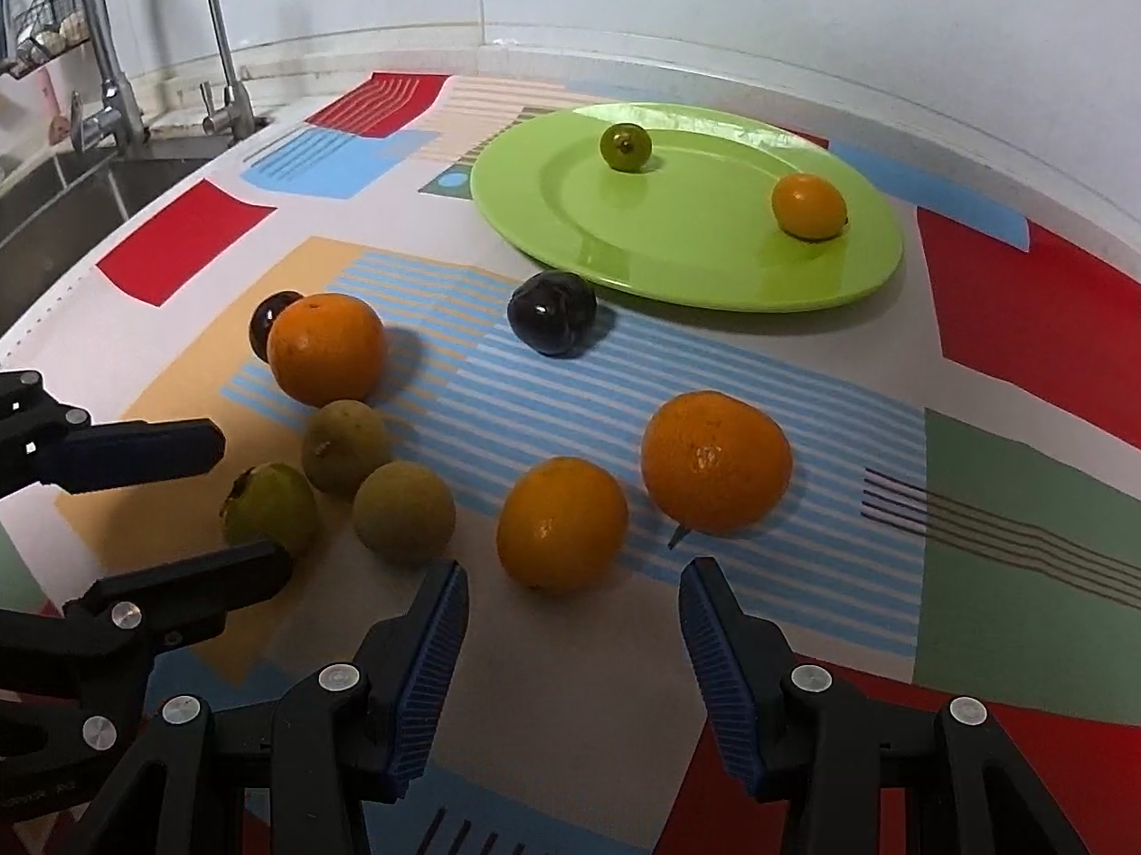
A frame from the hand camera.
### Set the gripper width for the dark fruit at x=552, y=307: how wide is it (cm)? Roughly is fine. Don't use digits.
three centimetres

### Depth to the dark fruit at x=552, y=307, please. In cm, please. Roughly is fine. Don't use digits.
eighteen centimetres

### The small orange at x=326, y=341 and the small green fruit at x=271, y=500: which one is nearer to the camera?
the small green fruit

